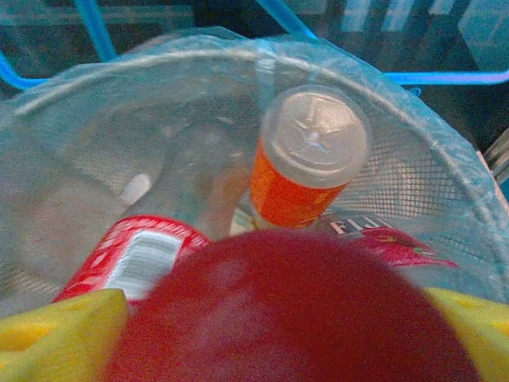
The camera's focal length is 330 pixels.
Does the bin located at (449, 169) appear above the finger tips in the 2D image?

Yes.

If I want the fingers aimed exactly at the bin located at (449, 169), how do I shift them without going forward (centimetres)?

Right 8.8 centimeters / up 0.6 centimeters.

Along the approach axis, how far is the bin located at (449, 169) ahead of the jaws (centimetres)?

7.8 centimeters.

